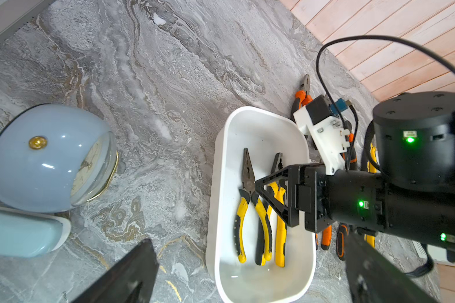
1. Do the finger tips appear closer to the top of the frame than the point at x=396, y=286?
yes
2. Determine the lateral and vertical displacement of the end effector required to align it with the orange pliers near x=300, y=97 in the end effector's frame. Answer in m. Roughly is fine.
0.11 meters to the right, then 0.04 meters down
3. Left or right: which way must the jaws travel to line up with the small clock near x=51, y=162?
left
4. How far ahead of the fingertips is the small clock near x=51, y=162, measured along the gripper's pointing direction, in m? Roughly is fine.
0.06 meters
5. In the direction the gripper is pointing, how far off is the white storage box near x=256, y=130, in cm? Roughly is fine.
25 centimeters
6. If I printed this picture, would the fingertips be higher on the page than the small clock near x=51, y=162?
no
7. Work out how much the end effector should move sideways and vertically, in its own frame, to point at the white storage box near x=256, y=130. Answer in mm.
10 millimeters to the right, then 62 millimeters down
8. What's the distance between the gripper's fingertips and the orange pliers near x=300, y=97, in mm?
379 millimeters
